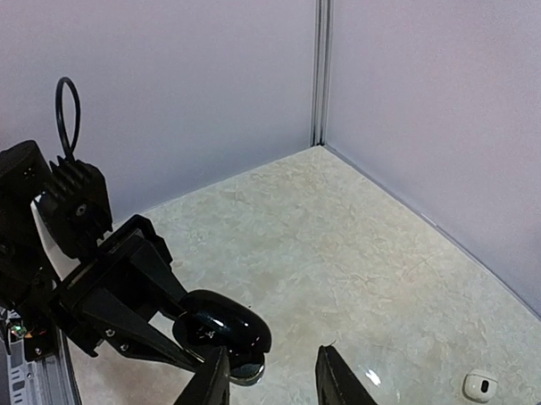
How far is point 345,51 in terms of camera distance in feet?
2.08

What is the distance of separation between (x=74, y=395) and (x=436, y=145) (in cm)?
75.8

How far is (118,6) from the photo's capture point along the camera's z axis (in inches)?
16.24

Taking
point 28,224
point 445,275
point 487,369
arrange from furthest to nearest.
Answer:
point 445,275 → point 487,369 → point 28,224

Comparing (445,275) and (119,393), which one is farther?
(445,275)

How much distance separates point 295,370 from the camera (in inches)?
14.74

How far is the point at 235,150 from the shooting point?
74.2cm

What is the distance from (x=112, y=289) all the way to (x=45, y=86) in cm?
47.1

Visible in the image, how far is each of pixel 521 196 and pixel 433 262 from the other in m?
0.20

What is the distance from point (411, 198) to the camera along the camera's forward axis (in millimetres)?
632

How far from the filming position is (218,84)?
0.62 metres

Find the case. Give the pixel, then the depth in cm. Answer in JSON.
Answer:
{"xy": [222, 328], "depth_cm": 13.9}

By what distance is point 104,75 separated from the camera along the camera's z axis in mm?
474

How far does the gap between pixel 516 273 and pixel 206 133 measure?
0.72m

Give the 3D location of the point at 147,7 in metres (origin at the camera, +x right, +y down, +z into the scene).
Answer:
(-0.222, -0.354, 0.443)

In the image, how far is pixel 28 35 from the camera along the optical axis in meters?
0.35

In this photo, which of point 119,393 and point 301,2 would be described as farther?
point 301,2

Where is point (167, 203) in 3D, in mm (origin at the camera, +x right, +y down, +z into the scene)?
(-228, 3, 649)
